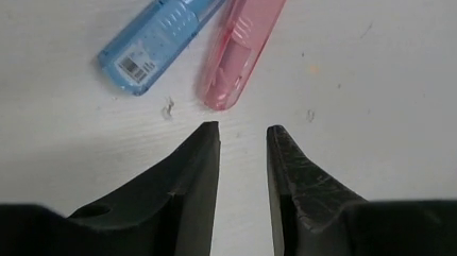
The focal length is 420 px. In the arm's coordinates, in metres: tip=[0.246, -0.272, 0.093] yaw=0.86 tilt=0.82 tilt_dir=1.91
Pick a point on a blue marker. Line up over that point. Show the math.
Blue marker: at (135, 58)
Spot straight below the gripper: (178, 92)
Gap right in the image ≈ -0.023 m
Gap up in the image ≈ 0.021 m
Image right, in the arm's axes = (cos(yaw), sin(yaw)) = (cos(0.86), sin(0.86)) = (0.652, 0.758)
Image up, in the arm's axes = (-sin(yaw), cos(yaw)) = (-0.758, 0.652)
Move = gap right × image right + gap up × image up = -0.023 × (0.652, 0.758) + 0.021 × (-0.758, 0.652) = (-0.031, -0.004) m
New position = tip + move = (0.246, -0.272) + (-0.031, -0.004) = (0.215, -0.276) m
Length of the move = √((-0.031)² + (-0.004)²) = 0.031 m
Lined up to begin with (within 0.02 m)? 0.031 ≥ 0.02, so no
